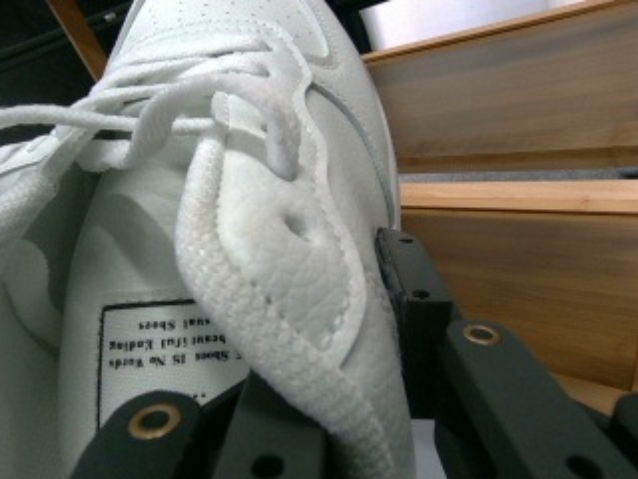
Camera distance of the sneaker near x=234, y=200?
about 0.07 metres
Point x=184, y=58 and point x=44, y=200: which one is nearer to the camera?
point x=44, y=200
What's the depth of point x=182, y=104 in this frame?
about 0.09 metres
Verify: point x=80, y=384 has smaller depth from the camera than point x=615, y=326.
yes
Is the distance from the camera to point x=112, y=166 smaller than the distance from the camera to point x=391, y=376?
no
